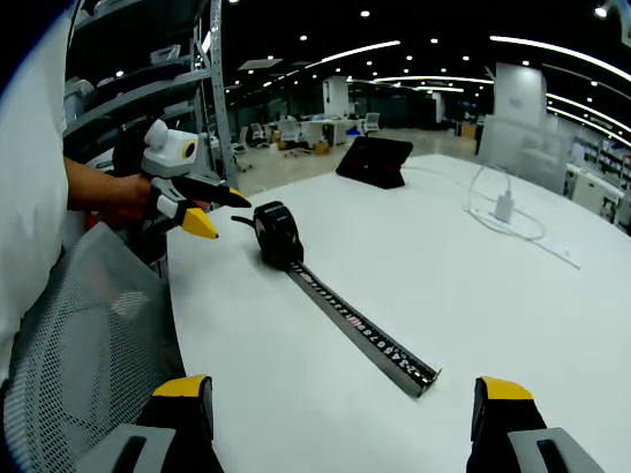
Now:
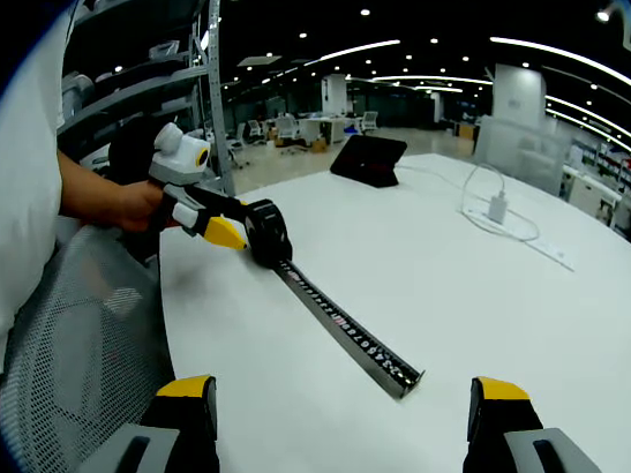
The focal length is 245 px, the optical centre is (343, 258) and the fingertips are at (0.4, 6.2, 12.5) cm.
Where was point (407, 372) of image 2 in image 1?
[424, 371]
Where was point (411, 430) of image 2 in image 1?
[423, 430]
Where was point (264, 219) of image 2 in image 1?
[276, 221]
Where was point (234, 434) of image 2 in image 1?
[238, 436]
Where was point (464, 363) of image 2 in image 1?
[478, 362]
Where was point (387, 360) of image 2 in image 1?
[403, 360]
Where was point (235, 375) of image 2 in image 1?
[244, 376]
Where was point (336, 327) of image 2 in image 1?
[351, 327]
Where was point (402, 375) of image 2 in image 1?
[418, 374]
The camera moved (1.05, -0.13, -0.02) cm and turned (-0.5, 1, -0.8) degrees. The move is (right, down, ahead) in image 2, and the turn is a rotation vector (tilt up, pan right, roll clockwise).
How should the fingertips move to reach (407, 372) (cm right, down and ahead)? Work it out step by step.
In image 1: (424, 371)
Lens distortion: too large to triangulate
Depth by eye ~ 19.1 cm
Right of the camera ~ 5.6 cm
Down from the camera ~ 9.9 cm
From the fingertips = (right, down, depth) - fingertips = (5.6, 9.9, 19.1) - (0.4, 6.2, 12.5) = (5.2, 3.7, 6.6) cm
Between the fingers? no
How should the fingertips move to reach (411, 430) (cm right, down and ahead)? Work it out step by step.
In image 1: (423, 430)
Lens distortion: too large to triangulate
Depth by eye ~ 15.5 cm
Right of the camera ~ 5.4 cm
Down from the camera ~ 13.8 cm
From the fingertips = (right, down, depth) - fingertips = (5.4, 13.8, 15.5) - (0.4, 6.2, 12.5) = (5.0, 7.6, 3.0) cm
Between the fingers? no
